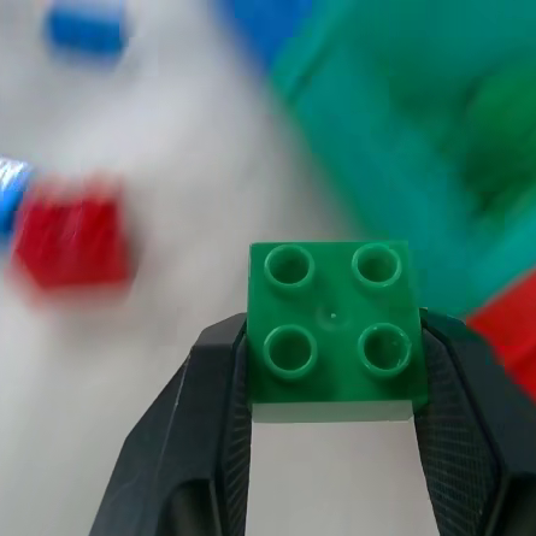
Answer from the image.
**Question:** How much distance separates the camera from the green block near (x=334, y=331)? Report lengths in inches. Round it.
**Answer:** 3 in

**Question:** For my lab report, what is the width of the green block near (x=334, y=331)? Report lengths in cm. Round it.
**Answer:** 3 cm

